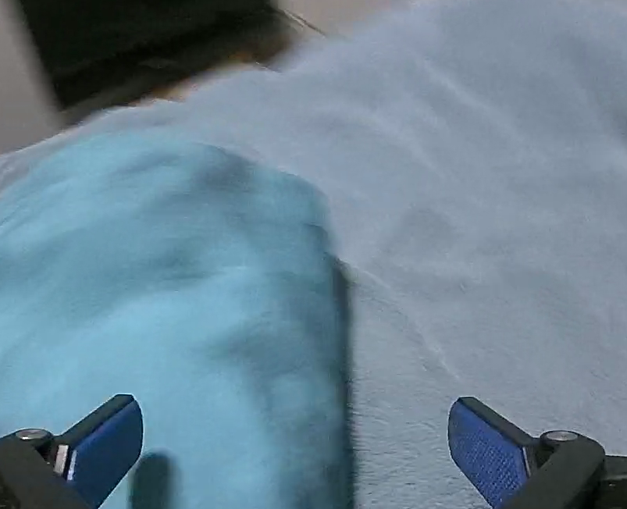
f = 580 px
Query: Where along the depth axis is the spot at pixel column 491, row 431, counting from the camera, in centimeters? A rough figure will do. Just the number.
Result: 11
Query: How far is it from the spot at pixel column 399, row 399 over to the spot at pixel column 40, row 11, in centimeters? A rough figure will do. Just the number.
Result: 198
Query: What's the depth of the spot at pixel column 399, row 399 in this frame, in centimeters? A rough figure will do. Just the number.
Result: 26
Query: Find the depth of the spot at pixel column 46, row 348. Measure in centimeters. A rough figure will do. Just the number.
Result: 23
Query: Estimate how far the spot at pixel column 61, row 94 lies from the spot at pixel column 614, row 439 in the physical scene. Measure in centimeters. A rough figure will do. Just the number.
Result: 205
